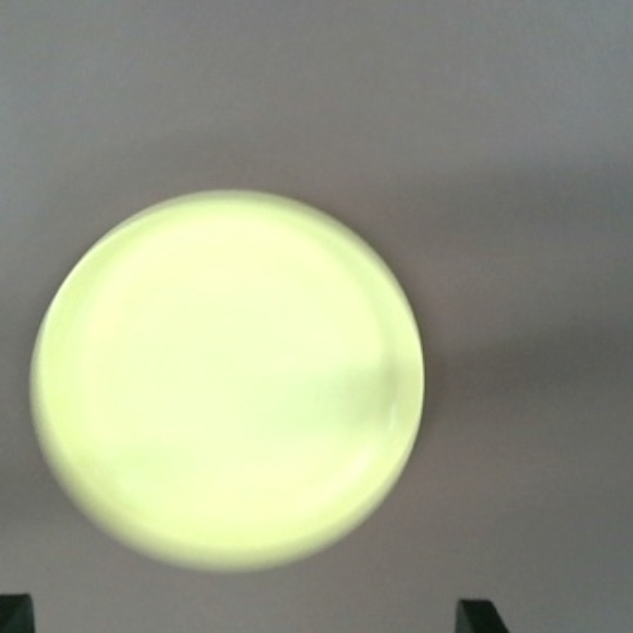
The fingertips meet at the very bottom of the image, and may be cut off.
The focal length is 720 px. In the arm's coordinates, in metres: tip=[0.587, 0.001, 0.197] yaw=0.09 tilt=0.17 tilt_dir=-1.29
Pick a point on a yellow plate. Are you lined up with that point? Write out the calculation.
Yellow plate: at (227, 358)
Going straight down, the gripper lands at: (260, 367)
Gap right in the image ≈ -0.016 m
Gap up in the image ≈ 0.004 m
Image right, in the arm's axes = (cos(yaw), sin(yaw)) = (cos(0.09), sin(0.09)) = (0.996, 0.090)
Image up, in the arm's axes = (-sin(yaw), cos(yaw)) = (-0.090, 0.996)
Move = gap right × image right + gap up × image up = -0.016 × (0.996, 0.090) + 0.004 × (-0.090, 0.996) = (-0.016, 0.003) m
Goal = tip + move = (0.587, 0.001) + (-0.016, 0.003) = (0.571, 0.004) m
Distance to move = √((-0.016)² + 0.003²) = 0.016 m
Lined up (within 0.02 m)? 0.016 < 0.02, so yes
